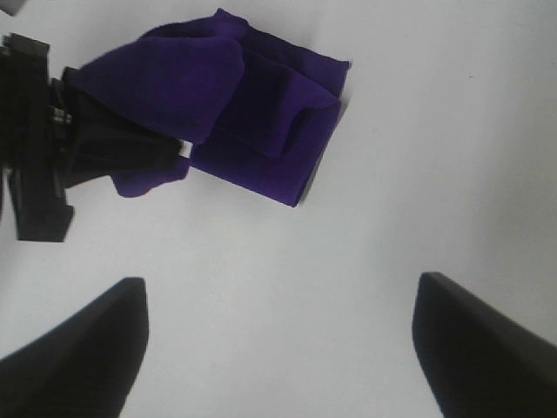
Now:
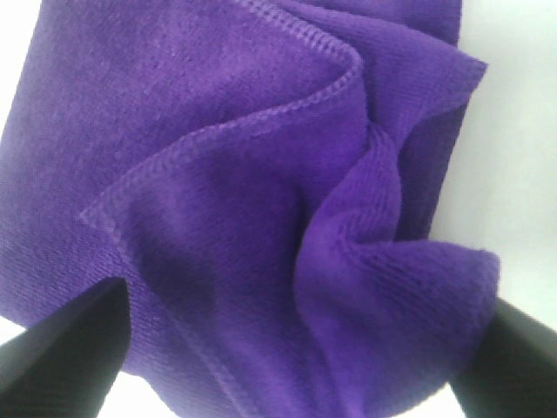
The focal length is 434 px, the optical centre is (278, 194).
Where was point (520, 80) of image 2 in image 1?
[355, 105]
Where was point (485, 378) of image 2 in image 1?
on the gripper
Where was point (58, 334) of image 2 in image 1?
on the gripper
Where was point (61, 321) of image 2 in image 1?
on the gripper
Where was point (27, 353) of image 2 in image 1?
on the gripper
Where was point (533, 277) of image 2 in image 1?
[351, 175]
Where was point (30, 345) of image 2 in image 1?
on the gripper
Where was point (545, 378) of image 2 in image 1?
on the gripper
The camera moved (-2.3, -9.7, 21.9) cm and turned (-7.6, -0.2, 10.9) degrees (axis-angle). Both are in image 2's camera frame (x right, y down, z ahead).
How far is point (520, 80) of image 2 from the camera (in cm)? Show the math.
In image 1: (355, 105)
Lens distortion: small
With the camera's turn undone = (355, 105) rotated by (7.6, 0.2, -10.9) degrees = (335, 29)
Shift in x = 335 - 520 = -185 px
Pixels from centre = 335 - 278 = 57 px
Depth = (focal length × move right - pixels from centre × move ahead) / shift = (434 × (-2.3) - 57 × 21.9) / (-185) = (-998.2 - 1248.3) / (-185) = -2246.5 / (-185) = 12.1 cm
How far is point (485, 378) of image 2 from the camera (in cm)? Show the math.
In image 1: it moves with the camera, so can't triangulate
Estimated depth ≈ 9.5 cm
